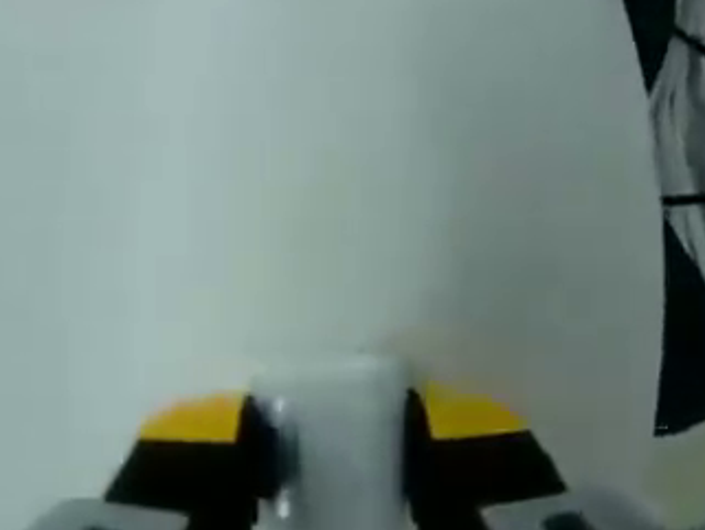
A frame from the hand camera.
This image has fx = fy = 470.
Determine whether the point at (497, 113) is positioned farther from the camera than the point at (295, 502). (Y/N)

Y

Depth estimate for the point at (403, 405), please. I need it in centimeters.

10.2

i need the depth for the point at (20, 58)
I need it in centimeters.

13.7

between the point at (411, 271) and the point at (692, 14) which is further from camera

point at (692, 14)

